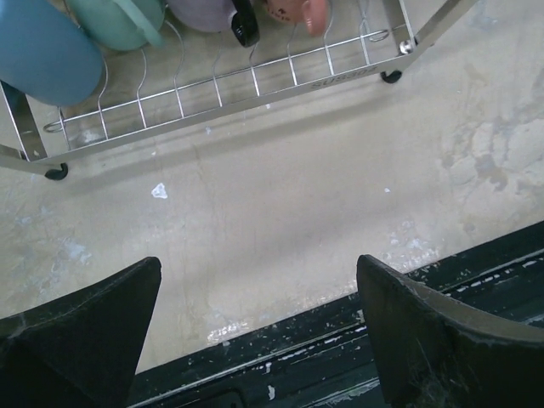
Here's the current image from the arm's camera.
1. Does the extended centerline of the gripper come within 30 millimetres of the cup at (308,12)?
nope
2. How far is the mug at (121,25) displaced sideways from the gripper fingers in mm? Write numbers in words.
left one hundred twenty-four millimetres
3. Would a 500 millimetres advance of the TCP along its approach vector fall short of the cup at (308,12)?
nope
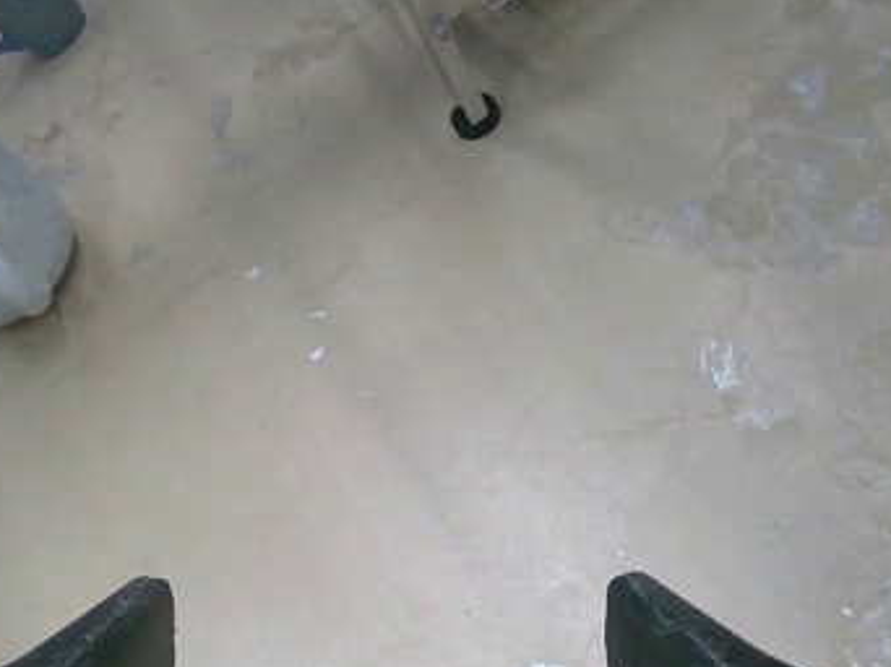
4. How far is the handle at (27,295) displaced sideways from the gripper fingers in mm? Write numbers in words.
left one hundred eighty-eight millimetres
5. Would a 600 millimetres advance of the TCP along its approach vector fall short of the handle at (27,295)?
nope
